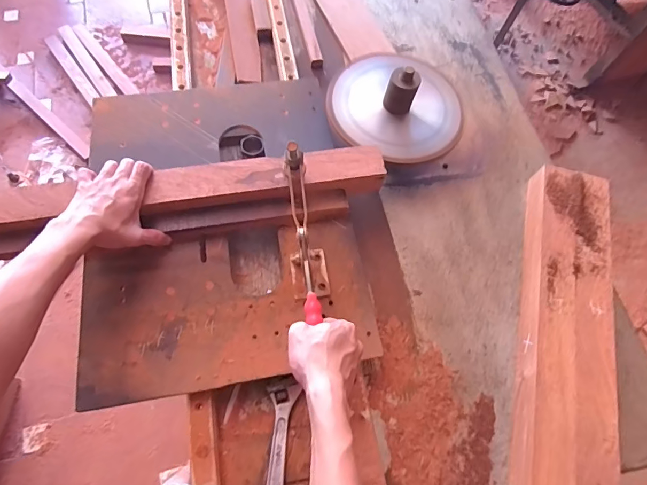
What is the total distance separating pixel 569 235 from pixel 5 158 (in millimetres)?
1843

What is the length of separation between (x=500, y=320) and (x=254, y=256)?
0.403 m

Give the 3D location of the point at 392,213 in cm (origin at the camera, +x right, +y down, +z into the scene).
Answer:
(11.9, -5.3, 72.1)

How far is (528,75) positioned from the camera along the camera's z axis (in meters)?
1.947

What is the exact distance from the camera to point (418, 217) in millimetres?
726

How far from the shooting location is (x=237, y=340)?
56.1 centimetres

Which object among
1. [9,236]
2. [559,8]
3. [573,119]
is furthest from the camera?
[559,8]

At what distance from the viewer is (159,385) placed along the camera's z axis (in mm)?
532

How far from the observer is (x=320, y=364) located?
1.438ft

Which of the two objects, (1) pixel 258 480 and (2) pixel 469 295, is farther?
(2) pixel 469 295

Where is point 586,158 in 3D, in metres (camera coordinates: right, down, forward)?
(1.105, -0.359, 1.769)

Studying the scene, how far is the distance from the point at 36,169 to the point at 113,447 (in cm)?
106.4

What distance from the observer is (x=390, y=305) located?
2.161 feet

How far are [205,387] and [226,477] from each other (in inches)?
4.67

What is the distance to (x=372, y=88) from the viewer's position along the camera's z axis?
719 mm

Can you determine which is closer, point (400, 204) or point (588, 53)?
point (400, 204)

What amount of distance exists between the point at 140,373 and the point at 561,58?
7.577 ft

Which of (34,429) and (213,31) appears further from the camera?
(34,429)

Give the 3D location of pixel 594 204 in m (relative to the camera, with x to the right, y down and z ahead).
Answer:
(0.446, -0.066, 0.698)

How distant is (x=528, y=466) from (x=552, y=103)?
1.781 metres

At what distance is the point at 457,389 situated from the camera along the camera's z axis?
0.624 meters

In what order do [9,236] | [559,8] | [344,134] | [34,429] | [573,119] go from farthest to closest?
[559,8]
[573,119]
[34,429]
[344,134]
[9,236]

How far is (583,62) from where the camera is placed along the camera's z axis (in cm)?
199.5
